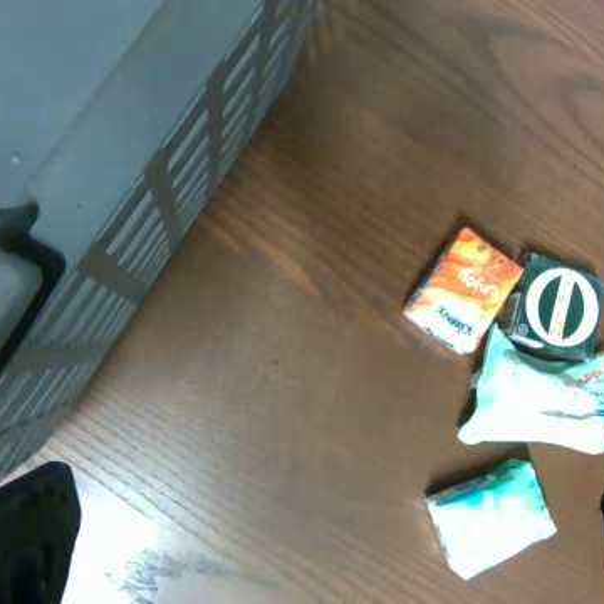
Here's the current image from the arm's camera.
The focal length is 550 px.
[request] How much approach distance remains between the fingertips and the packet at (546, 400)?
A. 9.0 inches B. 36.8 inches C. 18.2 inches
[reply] A
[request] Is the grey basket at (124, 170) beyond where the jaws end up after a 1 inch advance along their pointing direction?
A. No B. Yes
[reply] B
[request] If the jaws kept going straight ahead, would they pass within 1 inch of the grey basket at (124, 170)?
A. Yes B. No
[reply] B
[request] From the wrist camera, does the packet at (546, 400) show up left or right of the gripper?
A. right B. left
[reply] A
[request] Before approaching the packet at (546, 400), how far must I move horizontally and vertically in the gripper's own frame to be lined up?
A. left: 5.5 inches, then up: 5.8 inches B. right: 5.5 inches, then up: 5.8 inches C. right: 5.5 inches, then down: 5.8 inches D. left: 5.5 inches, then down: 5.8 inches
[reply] C
